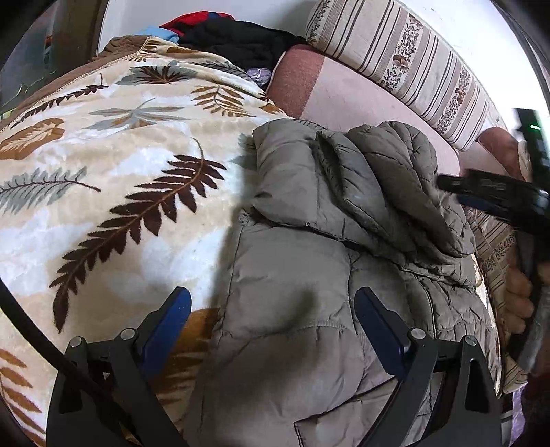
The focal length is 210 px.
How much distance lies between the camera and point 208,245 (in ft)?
0.566

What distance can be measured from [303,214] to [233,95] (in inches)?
13.38

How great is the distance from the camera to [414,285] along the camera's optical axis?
0.687 feet

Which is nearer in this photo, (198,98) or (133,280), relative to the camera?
(133,280)

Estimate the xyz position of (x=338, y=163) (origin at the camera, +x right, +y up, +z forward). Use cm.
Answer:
(6.4, 6.5, 19.5)

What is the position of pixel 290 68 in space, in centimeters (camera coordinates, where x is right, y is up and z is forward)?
(4.4, 41.8, 43.0)

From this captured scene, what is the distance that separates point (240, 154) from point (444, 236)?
27.6 centimetres

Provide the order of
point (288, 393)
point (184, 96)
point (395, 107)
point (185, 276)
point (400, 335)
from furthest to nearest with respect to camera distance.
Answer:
point (395, 107), point (184, 96), point (185, 276), point (288, 393), point (400, 335)

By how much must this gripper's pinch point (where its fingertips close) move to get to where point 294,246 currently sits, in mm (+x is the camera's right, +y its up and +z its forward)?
(17, 22, 36)

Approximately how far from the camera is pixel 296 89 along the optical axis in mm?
445

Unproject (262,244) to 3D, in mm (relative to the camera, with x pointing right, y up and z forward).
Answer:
(-8, -11, 161)

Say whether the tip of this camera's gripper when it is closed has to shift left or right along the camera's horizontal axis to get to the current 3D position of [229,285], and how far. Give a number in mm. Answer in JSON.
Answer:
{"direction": "left", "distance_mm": 30}

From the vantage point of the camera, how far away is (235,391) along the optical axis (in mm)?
93

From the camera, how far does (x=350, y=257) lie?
18.8 cm

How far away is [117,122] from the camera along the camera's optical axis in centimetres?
21.1

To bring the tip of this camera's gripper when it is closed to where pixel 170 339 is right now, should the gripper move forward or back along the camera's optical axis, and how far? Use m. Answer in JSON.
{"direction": "back", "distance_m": 0.050}

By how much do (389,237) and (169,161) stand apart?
0.784ft

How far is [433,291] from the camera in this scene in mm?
222

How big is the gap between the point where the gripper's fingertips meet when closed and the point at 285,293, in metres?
0.015

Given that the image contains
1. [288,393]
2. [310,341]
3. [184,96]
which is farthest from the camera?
[184,96]

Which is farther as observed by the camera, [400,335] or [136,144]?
[136,144]

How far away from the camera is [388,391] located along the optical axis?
0.362 ft

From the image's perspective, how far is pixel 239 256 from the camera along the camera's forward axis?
0.498 feet

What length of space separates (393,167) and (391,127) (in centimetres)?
13.0

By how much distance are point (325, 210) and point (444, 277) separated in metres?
0.260

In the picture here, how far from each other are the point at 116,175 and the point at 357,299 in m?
0.220
